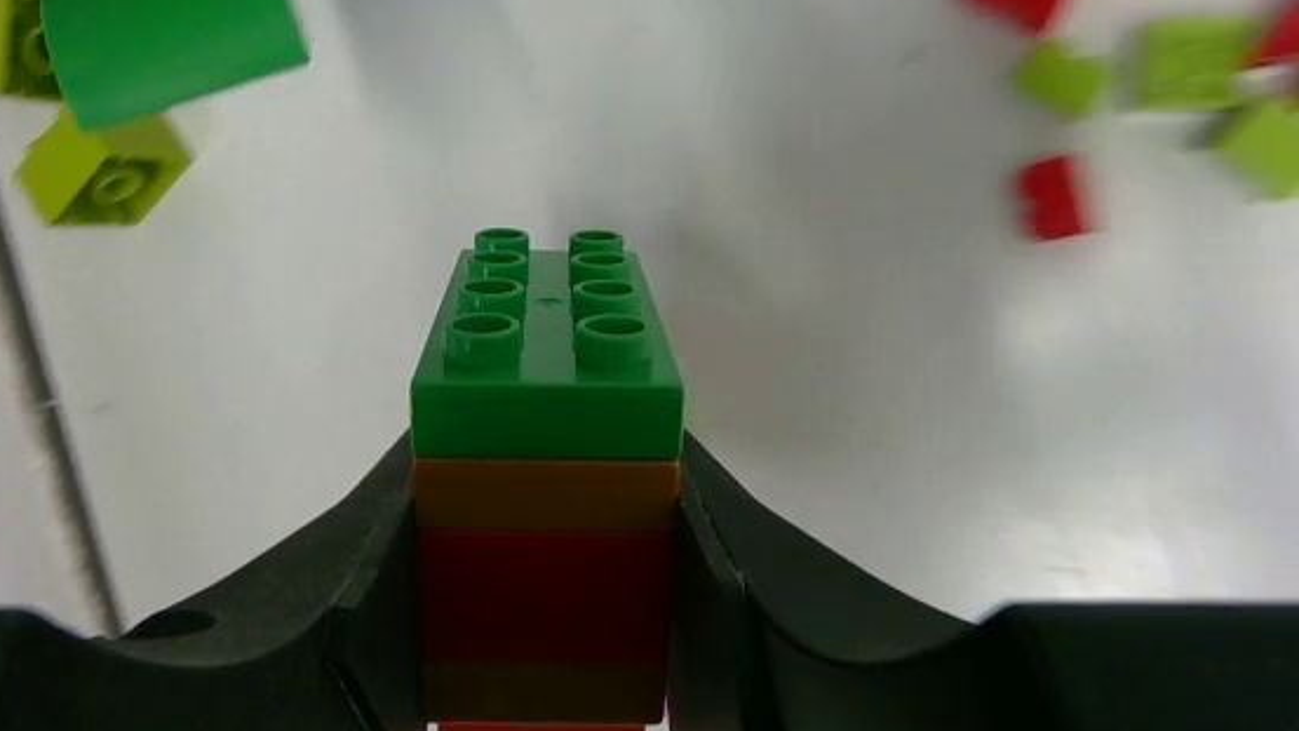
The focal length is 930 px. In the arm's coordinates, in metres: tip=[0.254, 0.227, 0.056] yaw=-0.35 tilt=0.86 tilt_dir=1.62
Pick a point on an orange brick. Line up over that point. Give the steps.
Orange brick: pixel (461, 494)
Where the gripper would land: (682, 377)
Offset right in the image: about 0.007 m (measured parallel to the ground, though from here the point appears left of the landing spot)
Offset up in the image: about 0.004 m
Image right, in the arm's axes = (cos(yaw), sin(yaw)) = (cos(-0.35), sin(-0.35)) = (0.939, -0.343)
Image up, in the arm's axes = (-sin(yaw), cos(yaw)) = (0.343, 0.939)
Move = offset right * image right + offset up * image up = 0.007 * (0.939, -0.343) + 0.004 * (0.343, 0.939) = (0.008, 0.001) m
New position = tip + move = (0.254, 0.227) + (0.008, 0.001) = (0.262, 0.228) m
Length of the move = sqrt(0.008^2 + 0.001^2) = 0.008 m
Lined up already (within 0.02 m)? 0.008 < 0.02, so yes
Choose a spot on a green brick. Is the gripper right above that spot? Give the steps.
Green brick: pixel (543, 384)
Where the gripper would land: (682, 377)
Offset right in the image: about 0.017 m (measured parallel to the ground, though from here the point appears left of the landing spot)
Offset up in the image: about 0.017 m
Image right, in the arm's axes = (cos(yaw), sin(yaw)) = (cos(-0.35), sin(-0.35)) = (0.939, -0.343)
Image up, in the arm's axes = (-sin(yaw), cos(yaw)) = (0.343, 0.939)
Move = offset right * image right + offset up * image up = 0.017 * (0.939, -0.343) + 0.017 * (0.343, 0.939) = (0.022, 0.010) m
New position = tip + move = (0.254, 0.227) + (0.022, 0.010) = (0.276, 0.237) m
Length of the move = sqrt(0.022^2 + 0.010^2) = 0.024 m
Lined up (within 0.02 m)? 0.024 >= 0.02, so no
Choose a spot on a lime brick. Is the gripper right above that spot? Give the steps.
Lime brick: pixel (1, 43)
Where the gripper would land: (682, 377)
Offset right in the image: about -0.184 m
Offset up in the image: about 0.088 m
Image right, in the arm's axes = (cos(yaw), sin(yaw)) = (cos(-0.35), sin(-0.35)) = (0.939, -0.343)
Image up, in the arm's axes = (-sin(yaw), cos(yaw)) = (0.343, 0.939)
Move = offset right * image right + offset up * image up = -0.184 * (0.939, -0.343) + 0.088 * (0.343, 0.939) = (-0.143, 0.146) m
New position = tip + move = (0.254, 0.227) + (-0.143, 0.146) = (0.111, 0.373) m
Length of the move = sqrt((-0.143)^2 + 0.146^2) = 0.204 m
Lined up (within 0.02 m)? 0.204 >= 0.02, so no
